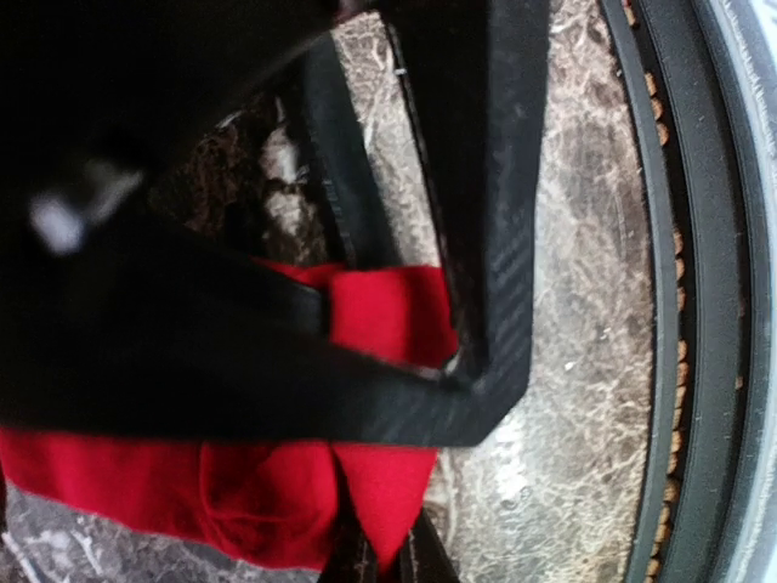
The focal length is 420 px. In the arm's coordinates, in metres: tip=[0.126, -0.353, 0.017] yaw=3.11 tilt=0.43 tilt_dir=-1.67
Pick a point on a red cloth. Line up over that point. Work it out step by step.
Red cloth: at (262, 503)
Spot straight below the gripper: (386, 495)
Offset right in the image ≈ -0.029 m
Offset up in the image ≈ 0.002 m
Image right, in the arm's axes = (cos(yaw), sin(yaw)) = (cos(3.11), sin(3.11)) = (-1.000, 0.032)
Image up, in the arm's axes = (-sin(yaw), cos(yaw)) = (-0.032, -1.000)
Move = offset right * image right + offset up * image up = -0.029 * (-1.000, 0.032) + 0.002 * (-0.032, -1.000) = (0.029, -0.003) m
Target = tip + move = (0.126, -0.353) + (0.029, -0.003) = (0.155, -0.356) m
Length of the move = sqrt(0.029^2 + (-0.003)^2) = 0.029 m
Lined up already (within 0.02 m)? 0.029 >= 0.02, so no
